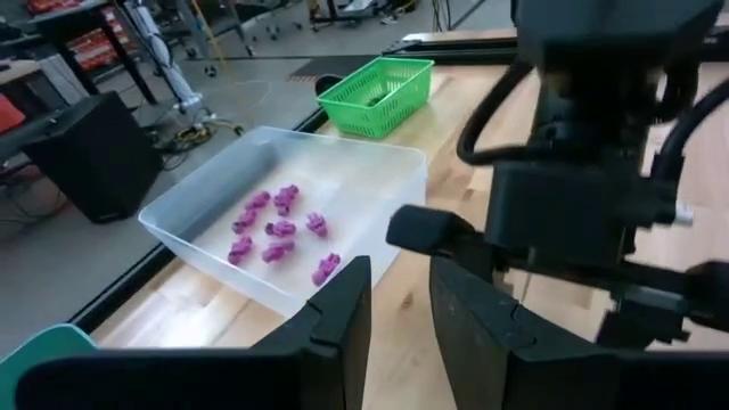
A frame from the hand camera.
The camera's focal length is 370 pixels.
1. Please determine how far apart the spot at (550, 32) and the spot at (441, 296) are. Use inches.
4.0 inches
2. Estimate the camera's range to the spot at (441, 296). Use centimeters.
9.2 centimeters
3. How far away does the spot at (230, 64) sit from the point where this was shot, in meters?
4.189 meters
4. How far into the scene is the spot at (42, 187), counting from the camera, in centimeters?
280.2 centimeters
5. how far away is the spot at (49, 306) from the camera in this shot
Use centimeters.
173.8 centimeters
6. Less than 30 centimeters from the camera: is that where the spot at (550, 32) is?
yes
